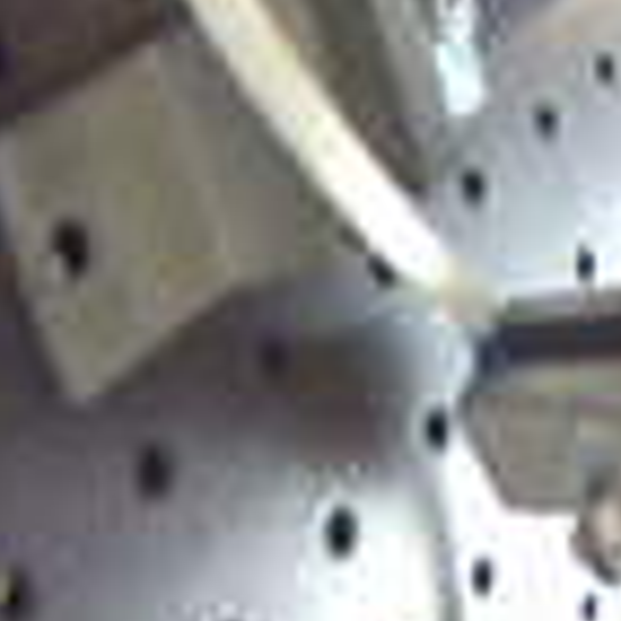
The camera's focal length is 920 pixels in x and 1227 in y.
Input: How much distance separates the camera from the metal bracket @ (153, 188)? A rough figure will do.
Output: Roughly 0.12 m.
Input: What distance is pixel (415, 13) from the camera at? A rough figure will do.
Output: Estimated at 0.12 m.
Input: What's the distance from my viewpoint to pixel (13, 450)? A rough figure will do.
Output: Looks like 0.11 m.
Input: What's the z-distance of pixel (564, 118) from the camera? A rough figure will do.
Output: The depth is 0.18 m.
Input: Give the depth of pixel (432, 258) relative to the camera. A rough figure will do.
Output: About 0.12 m from the camera.
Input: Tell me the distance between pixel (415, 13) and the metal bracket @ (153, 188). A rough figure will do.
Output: Close to 0.04 m.
